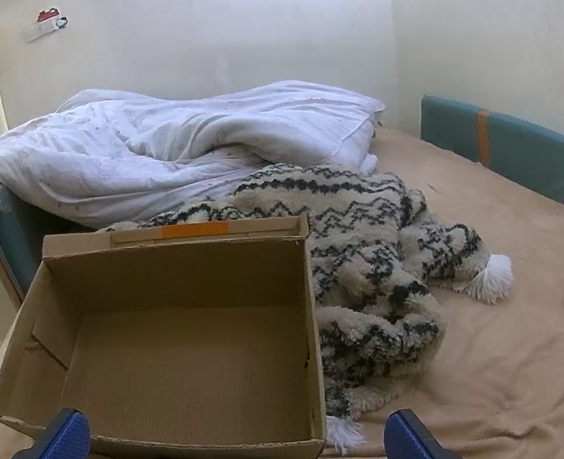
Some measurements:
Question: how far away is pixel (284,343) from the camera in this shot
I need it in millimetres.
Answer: 354 mm

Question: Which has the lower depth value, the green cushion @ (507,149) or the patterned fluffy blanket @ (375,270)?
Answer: the patterned fluffy blanket

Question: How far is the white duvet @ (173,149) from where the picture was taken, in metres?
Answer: 0.833 m

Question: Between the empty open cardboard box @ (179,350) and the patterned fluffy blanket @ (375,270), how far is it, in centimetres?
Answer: 23.2 cm

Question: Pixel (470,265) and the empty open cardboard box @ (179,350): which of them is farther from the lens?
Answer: pixel (470,265)

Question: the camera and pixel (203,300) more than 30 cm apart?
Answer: yes

